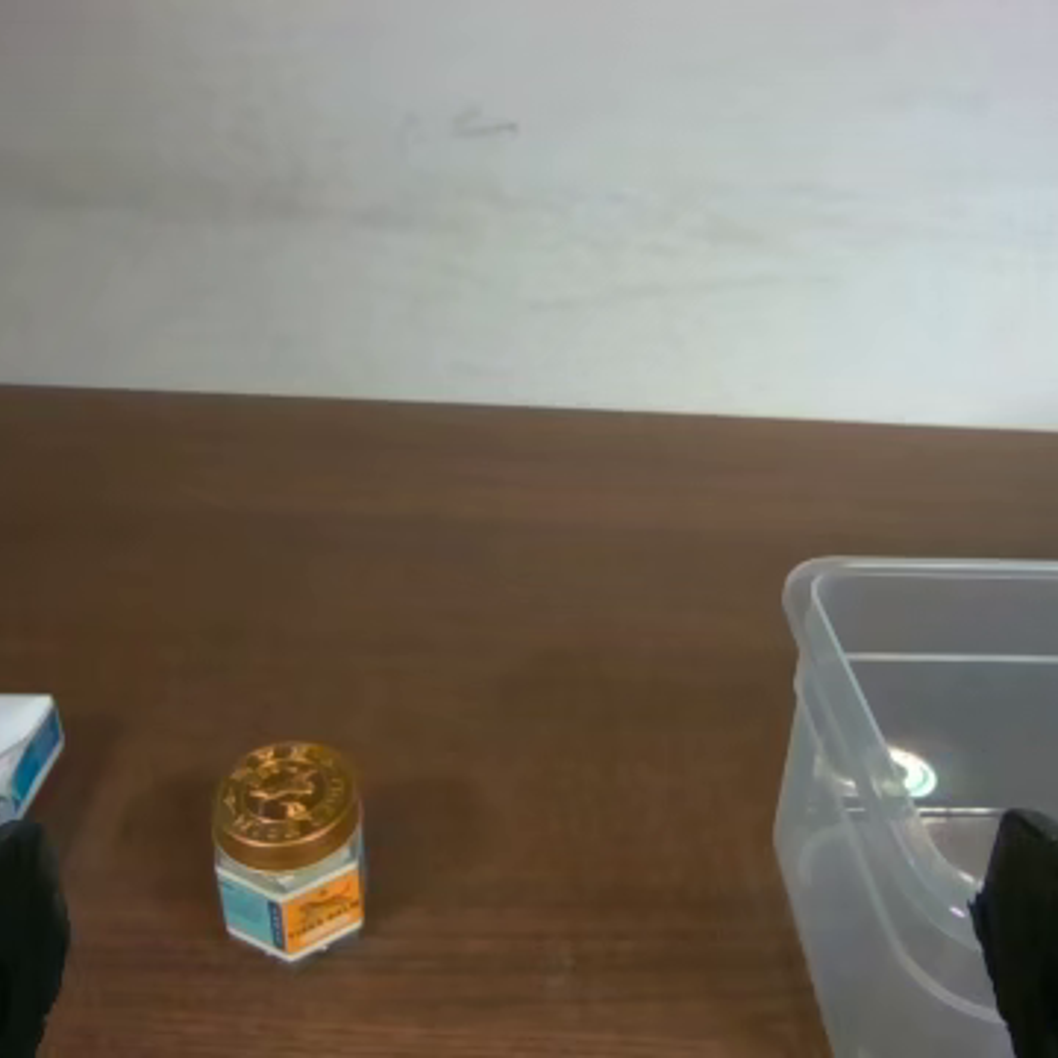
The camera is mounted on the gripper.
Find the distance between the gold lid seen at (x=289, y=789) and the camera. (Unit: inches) 10.3 in
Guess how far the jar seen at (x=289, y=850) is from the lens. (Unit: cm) 25.1 cm
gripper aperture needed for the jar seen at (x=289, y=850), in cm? 3.8 cm
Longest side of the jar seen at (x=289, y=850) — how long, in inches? 2.4 in
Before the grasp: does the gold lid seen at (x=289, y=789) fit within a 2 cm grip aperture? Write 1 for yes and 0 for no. 0
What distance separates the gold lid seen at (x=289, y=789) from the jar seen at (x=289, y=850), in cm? 1.8 cm
